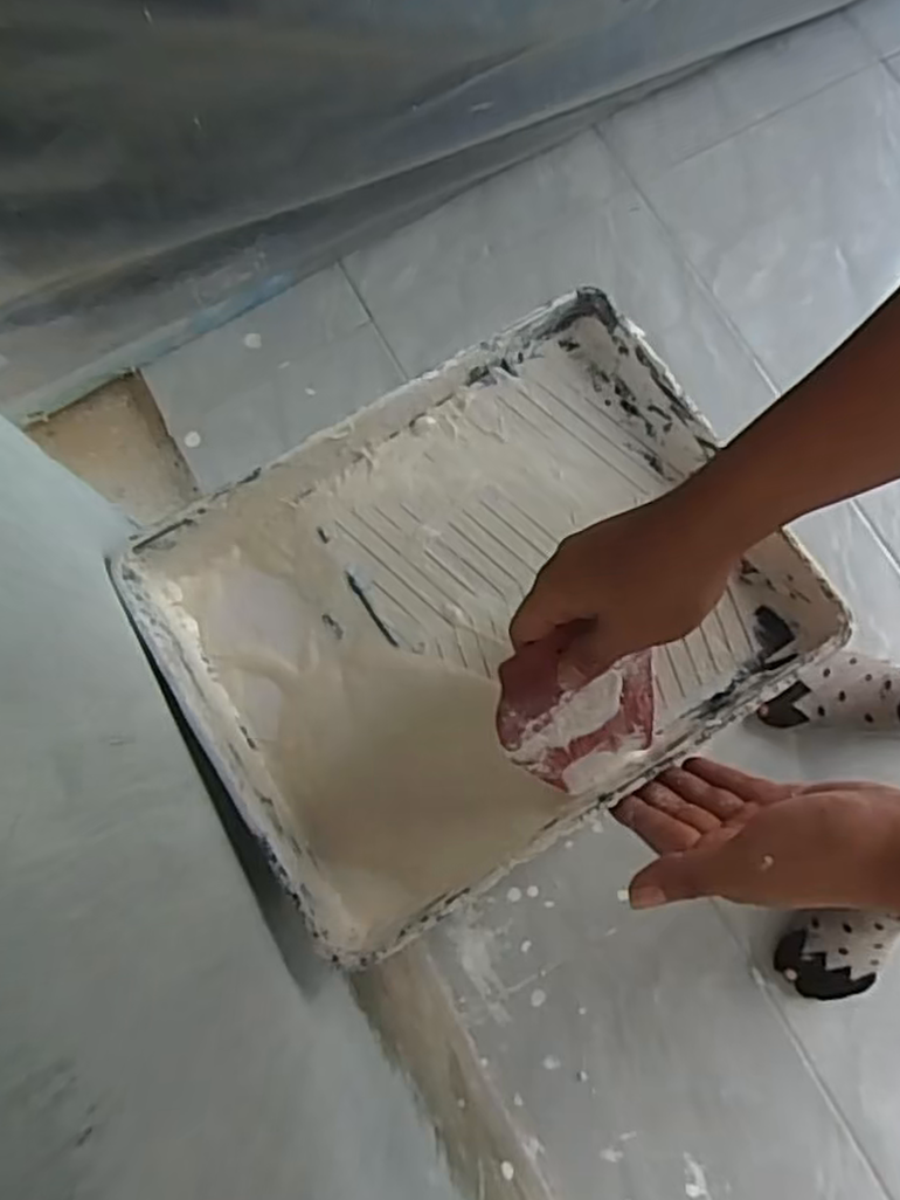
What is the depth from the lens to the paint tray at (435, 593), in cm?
51.8
